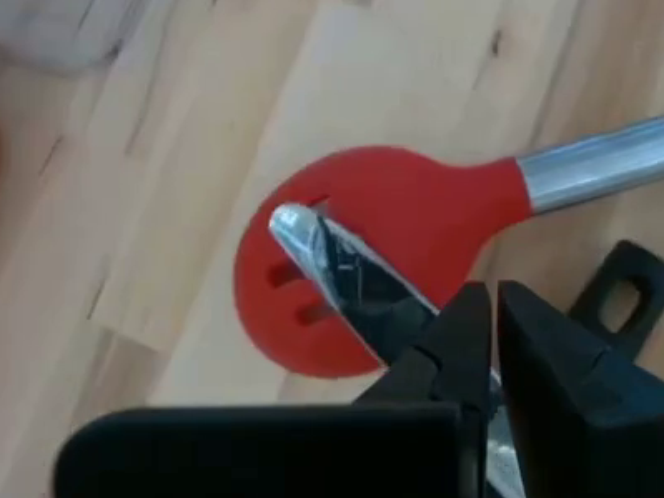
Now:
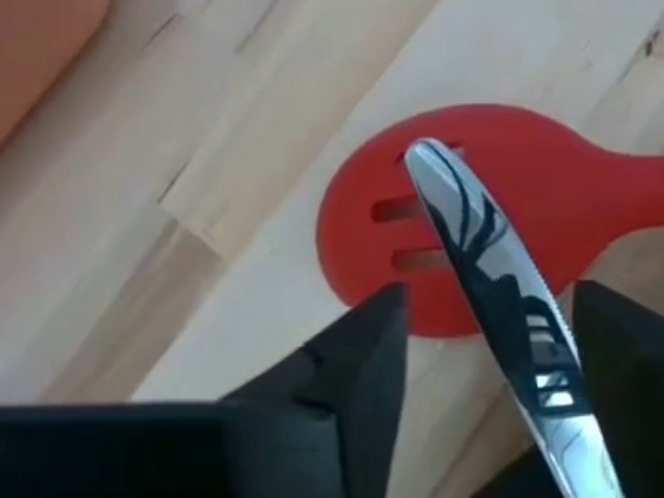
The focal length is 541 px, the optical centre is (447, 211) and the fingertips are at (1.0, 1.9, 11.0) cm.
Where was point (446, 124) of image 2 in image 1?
[317, 178]
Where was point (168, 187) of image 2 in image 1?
[95, 302]
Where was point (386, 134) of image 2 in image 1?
[273, 198]
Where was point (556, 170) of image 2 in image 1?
[416, 197]
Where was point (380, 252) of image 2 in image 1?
[285, 314]
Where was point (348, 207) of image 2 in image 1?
[253, 277]
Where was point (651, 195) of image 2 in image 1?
[500, 197]
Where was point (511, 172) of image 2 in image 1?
[376, 209]
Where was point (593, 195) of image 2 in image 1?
[452, 211]
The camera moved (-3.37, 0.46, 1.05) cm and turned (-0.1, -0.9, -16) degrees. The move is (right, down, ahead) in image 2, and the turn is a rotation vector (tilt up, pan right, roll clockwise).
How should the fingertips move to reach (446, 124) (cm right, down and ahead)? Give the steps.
In image 1: (317, 178)
Lens distortion: small
Corrected for the turn = (317, 178) rotated by (0.1, 0.9, 16) degrees = (340, 144)
Parallax in x = 340 - 446 = -106 px
Pixels from centre = 340 - 447 = -107 px
Depth = (focal length × move right - pixels from centre × move ahead) / parallax = (541 × (-3.37) - (-107) × 1.05) / (-106) = (-1823.17 - (-112.35)) / (-106) = -1710.82 / (-106) = 16.1 cm
Right of the camera = (x - centre x) × depth / focal length = (446 - 447) × 16.1 / 541 = 0.0 cm
Down from the camera = (y - centre y) × depth / focal length = (124 - 211) × 16.1 / 541 = -2.6 cm
Offset = (right, down, depth) - fingertips = (0.0, -2.6, 16.1) - (1.0, 1.9, 11.0) = (-1.0, -4.5, 5.1) cm
Is that point where the fingertips would close? no
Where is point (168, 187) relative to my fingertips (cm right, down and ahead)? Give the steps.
In image 1: (95, 302)
Lens distortion: small
Corrected for the turn = (95, 302) rotated by (0.1, 0.9, 16) degrees = (96, 202)
Parallax in x = 96 - 168 = -72 px
Pixels from centre = 96 - 447 = -351 px
Depth = (focal length × move right - pixels from centre × move ahead) / parallax = (541 × (-3.37) - (-351) × 1.05) / (-72) = (-1823.17 - (-368.55)) / (-72) = -1454.62 / (-72) = 20.2 cm
Right of the camera = (x - centre x) × depth / focal length = (168 - 447) × 20.2 / 541 = -10.4 cm
Down from the camera = (y - centre y) × depth / focal length = (187 - 211) × 20.2 / 541 = -0.9 cm
Offset = (right, down, depth) - fingertips = (-10.4, -0.9, 20.2) - (1.0, 1.9, 11.0) = (-11.4, -2.8, 9.2) cm
Is that point where the fingertips would close? no
